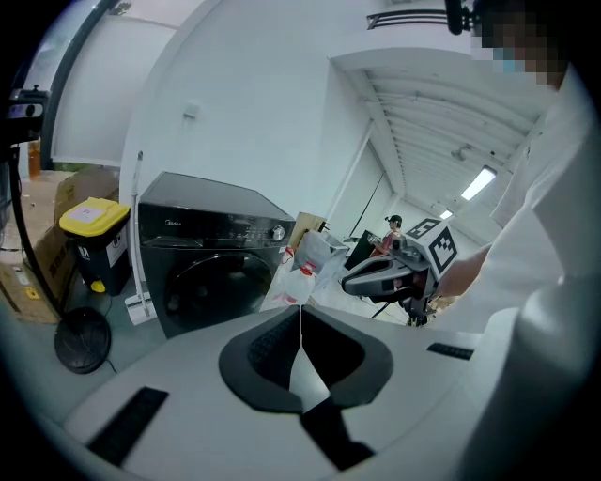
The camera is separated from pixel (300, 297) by 46.6 in.
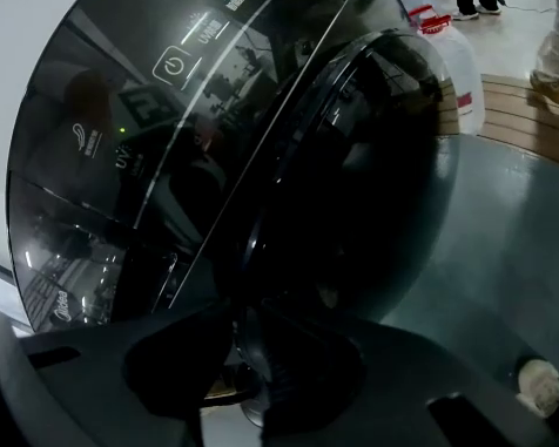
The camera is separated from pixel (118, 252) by 3.1 in.
